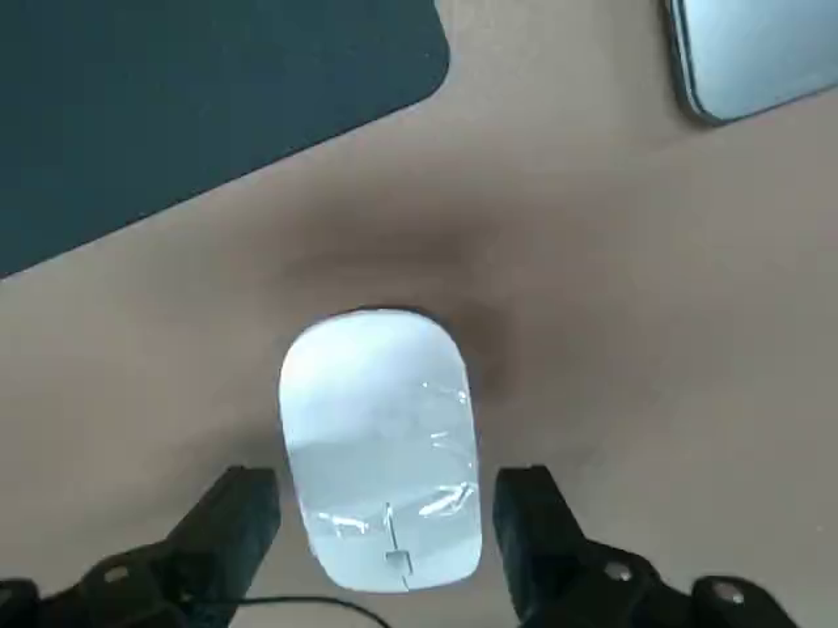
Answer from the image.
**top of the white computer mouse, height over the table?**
approximately 2.0 centimetres

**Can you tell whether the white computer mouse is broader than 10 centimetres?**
no

